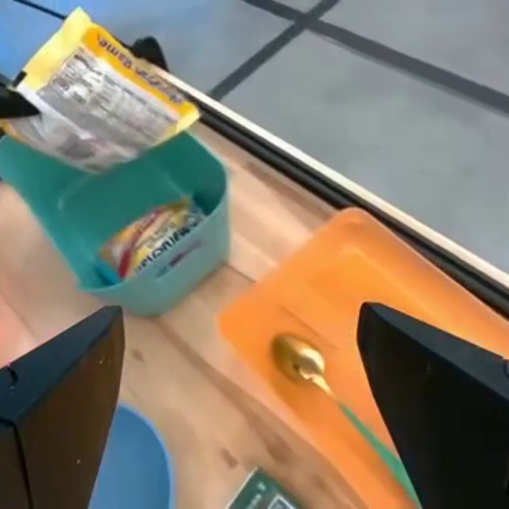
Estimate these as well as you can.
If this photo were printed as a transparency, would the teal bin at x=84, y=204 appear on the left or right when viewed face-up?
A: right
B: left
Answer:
B
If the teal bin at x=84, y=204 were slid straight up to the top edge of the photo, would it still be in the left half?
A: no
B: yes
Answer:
B
